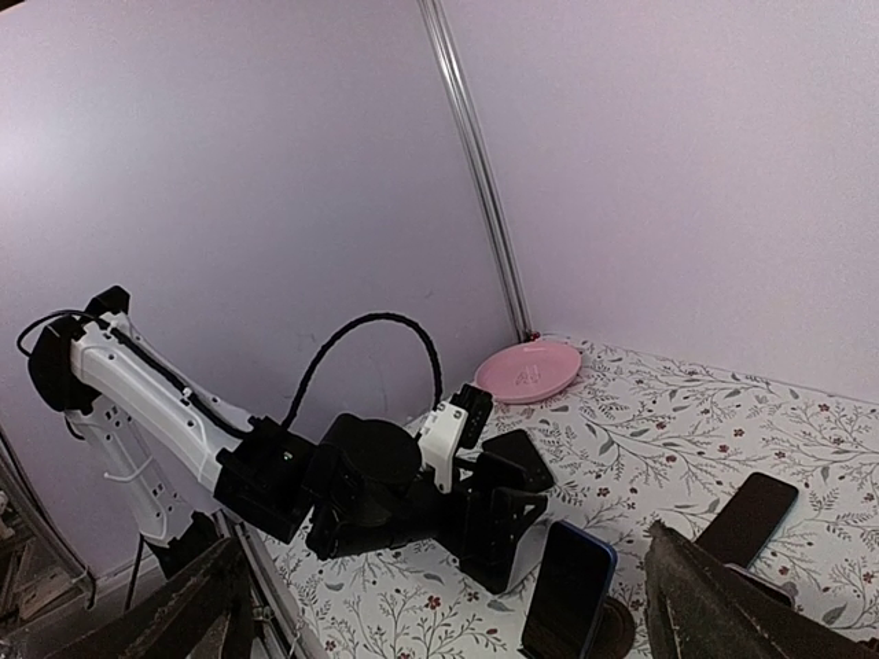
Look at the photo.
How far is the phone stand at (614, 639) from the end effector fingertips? My estimate: 0.387 m.
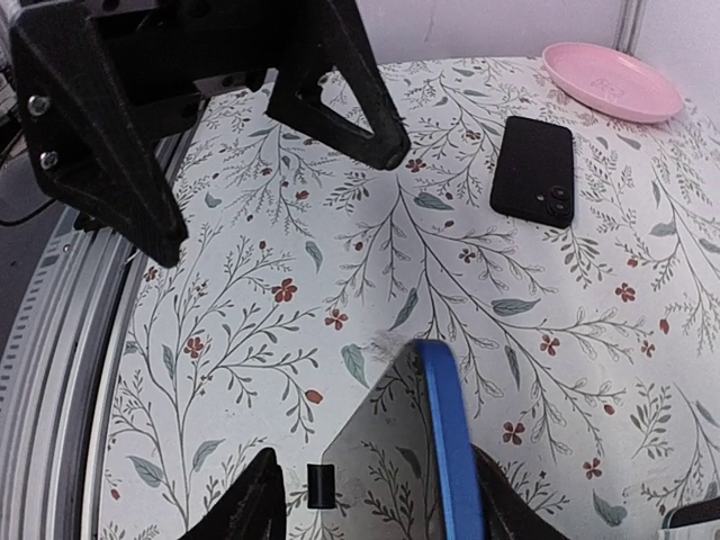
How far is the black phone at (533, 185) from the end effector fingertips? My estimate: 0.276 m.
